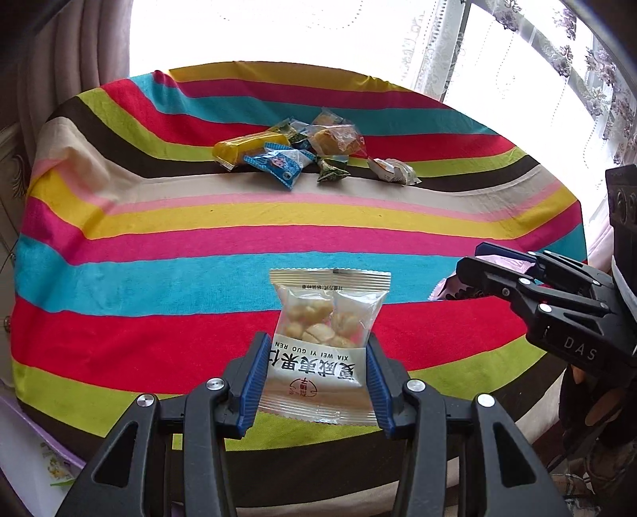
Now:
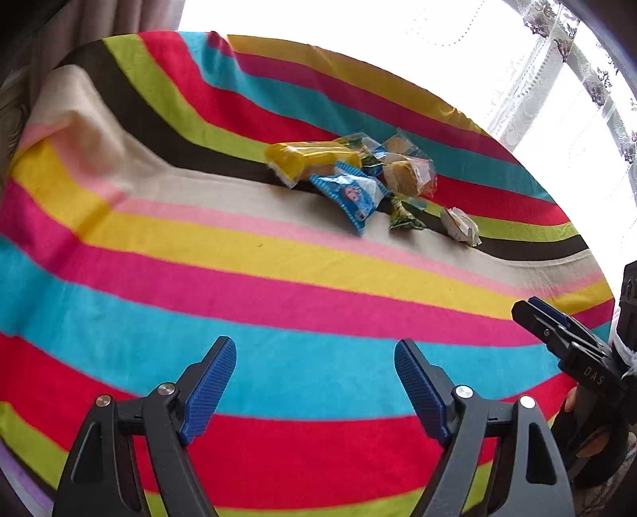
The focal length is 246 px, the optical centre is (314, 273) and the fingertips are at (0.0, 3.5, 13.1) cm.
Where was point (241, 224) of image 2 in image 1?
[197, 201]
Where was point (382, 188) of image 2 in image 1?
[309, 154]
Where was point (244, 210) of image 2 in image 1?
[199, 193]
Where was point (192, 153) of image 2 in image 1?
[158, 166]
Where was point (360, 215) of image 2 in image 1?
[286, 176]
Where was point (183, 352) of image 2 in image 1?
[159, 282]
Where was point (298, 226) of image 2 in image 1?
[240, 194]
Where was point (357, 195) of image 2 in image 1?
[282, 162]
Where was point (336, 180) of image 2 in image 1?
[264, 156]
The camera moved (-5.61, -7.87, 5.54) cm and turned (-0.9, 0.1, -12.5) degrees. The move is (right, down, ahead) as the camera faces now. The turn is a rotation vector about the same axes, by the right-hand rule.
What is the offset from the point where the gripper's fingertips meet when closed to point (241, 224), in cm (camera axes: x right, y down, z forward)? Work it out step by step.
In image 1: (197, 201)
Lens distortion: too large to triangulate
Depth ≈ 21.8 cm
Right of the camera ≈ -6.8 cm
Down from the camera ≈ -4.5 cm
Offset = (right, down, depth) - fingertips = (-6.8, -4.5, 21.8) - (0.0, 3.5, 13.1) = (-6.8, -8.0, 8.7) cm
Between the fingers? no
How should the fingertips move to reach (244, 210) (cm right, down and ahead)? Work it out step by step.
In image 1: (199, 193)
Lens distortion: too large to triangulate
Depth ≈ 23.0 cm
Right of the camera ≈ -6.9 cm
Down from the camera ≈ -6.2 cm
Offset = (right, down, depth) - fingertips = (-6.9, -6.2, 23.0) - (0.0, 3.5, 13.1) = (-6.9, -9.7, 9.9) cm
Between the fingers? no
